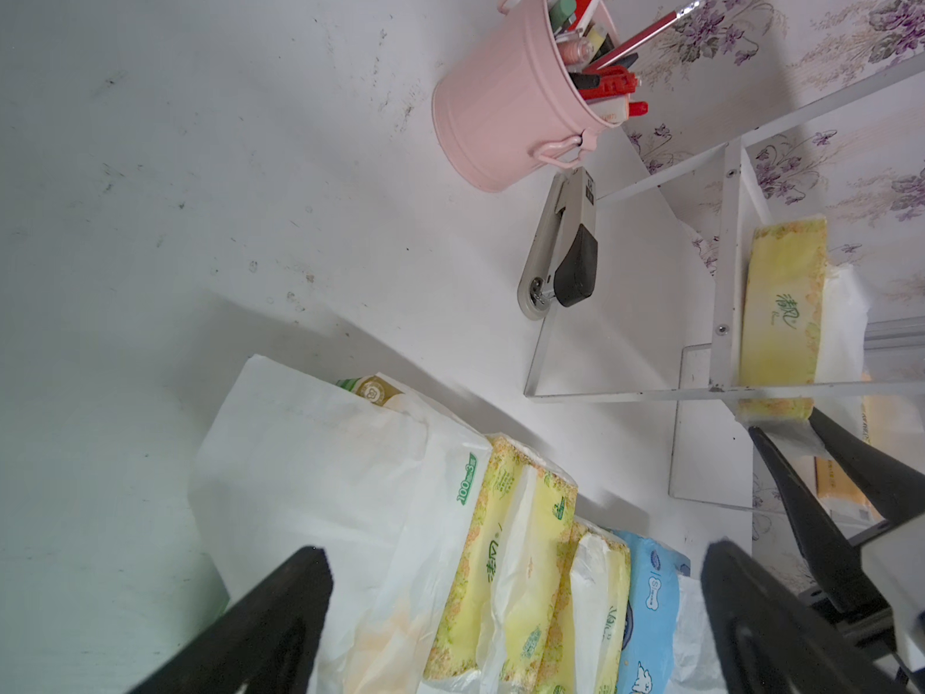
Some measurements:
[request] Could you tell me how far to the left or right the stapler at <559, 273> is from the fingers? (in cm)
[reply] 3.3cm to the right.
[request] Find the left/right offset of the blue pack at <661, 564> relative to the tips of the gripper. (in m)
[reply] 0.125m to the right.
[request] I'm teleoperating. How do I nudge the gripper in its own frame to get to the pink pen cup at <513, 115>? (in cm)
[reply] 0.4cm to the left / 9.5cm up / 23.0cm forward.
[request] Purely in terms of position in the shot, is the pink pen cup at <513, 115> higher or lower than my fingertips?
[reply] Higher.
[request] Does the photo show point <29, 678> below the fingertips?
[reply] Yes.
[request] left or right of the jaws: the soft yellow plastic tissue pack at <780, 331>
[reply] Right.
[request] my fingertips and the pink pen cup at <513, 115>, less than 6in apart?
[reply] No.
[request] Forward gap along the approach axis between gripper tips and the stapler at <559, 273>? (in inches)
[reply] 9.8in.
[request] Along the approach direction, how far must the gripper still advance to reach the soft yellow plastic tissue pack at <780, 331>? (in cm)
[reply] 13.9cm.
